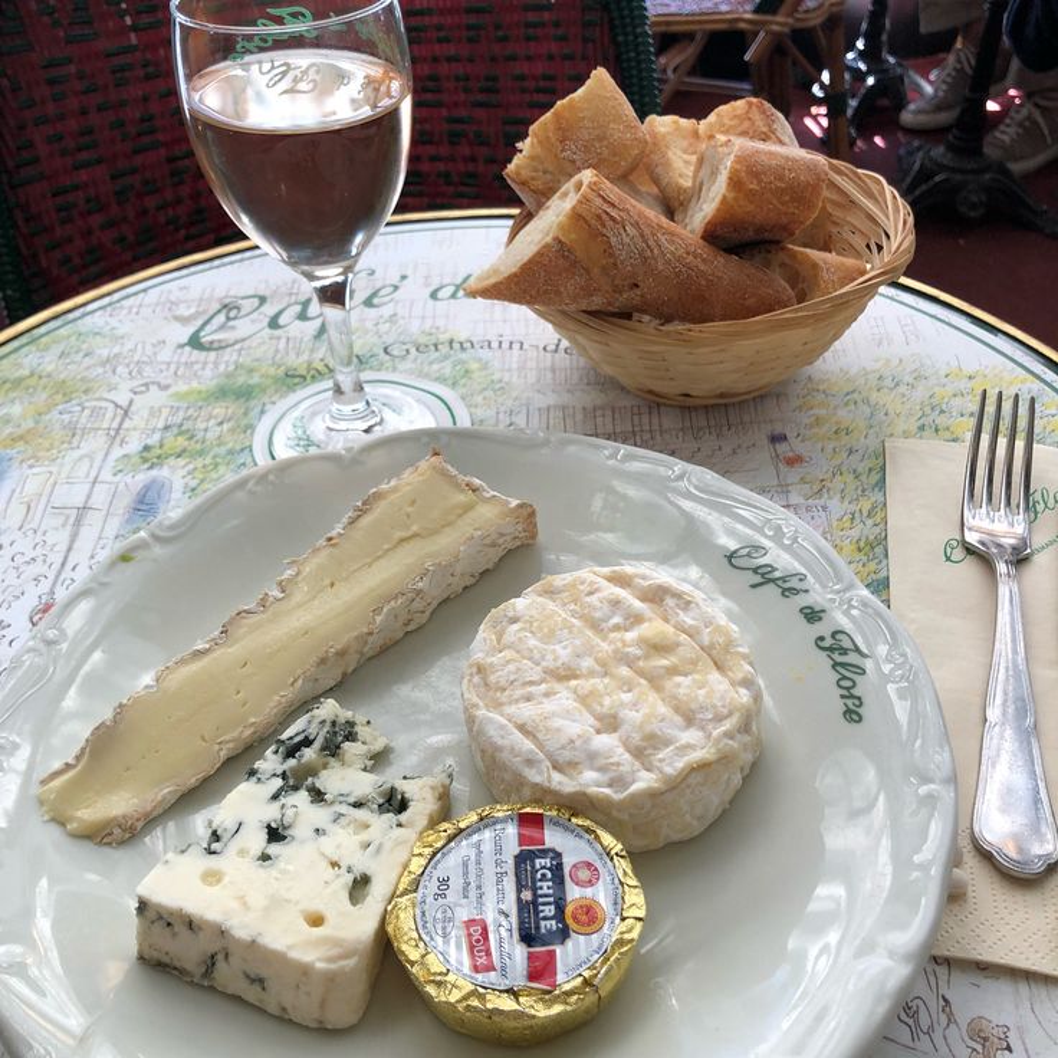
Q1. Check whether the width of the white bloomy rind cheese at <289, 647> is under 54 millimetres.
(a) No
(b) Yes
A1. (b)

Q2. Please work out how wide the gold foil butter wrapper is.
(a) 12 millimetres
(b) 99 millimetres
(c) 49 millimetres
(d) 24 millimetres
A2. (c)

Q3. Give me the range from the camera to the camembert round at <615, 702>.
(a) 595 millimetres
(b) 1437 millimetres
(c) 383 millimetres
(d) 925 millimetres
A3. (c)

